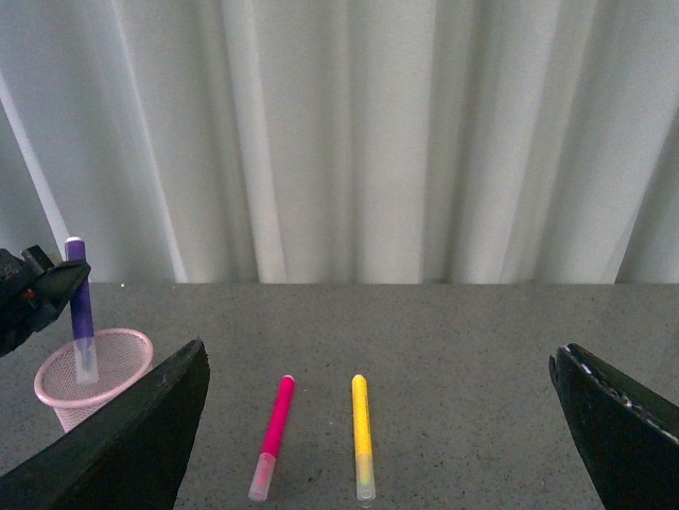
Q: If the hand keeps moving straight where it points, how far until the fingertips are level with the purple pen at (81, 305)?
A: 204 millimeters
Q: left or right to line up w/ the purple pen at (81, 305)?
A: left
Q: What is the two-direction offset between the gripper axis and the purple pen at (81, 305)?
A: left by 222 millimeters; down by 136 millimeters
